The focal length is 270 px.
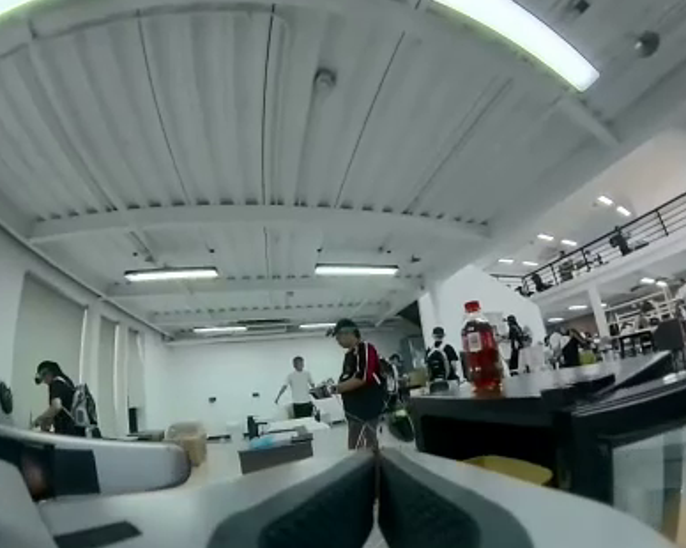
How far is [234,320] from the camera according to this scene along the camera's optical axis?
4852mm

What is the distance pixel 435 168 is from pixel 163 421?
5.968 metres

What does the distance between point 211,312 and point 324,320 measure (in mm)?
2197

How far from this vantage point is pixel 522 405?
23.1 cm

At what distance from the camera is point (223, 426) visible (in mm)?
4287

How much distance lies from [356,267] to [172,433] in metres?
3.985

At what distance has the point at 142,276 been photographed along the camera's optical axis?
287.9 centimetres

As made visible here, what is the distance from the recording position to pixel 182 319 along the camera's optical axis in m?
4.733

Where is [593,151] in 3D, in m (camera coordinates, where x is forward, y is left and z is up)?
(1.829, -2.297, 1.284)

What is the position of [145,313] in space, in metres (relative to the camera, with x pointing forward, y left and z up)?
(4.579, 3.809, -0.642)

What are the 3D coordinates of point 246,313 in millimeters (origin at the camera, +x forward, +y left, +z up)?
(4904, 1825, -715)

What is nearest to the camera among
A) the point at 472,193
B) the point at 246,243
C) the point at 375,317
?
the point at 472,193

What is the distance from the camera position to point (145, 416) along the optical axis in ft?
13.524

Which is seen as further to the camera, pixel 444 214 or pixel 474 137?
pixel 444 214

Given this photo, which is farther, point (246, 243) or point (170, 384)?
point (170, 384)

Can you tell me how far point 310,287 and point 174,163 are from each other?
273.4cm

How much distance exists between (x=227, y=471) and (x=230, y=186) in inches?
139.56

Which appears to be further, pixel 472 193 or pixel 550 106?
pixel 472 193

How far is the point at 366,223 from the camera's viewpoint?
295.9cm

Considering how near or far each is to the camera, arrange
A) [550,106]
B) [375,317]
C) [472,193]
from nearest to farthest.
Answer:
[550,106] → [472,193] → [375,317]

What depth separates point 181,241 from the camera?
3.028 metres

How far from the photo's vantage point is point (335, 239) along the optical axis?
3464 mm

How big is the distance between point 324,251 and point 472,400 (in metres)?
3.503
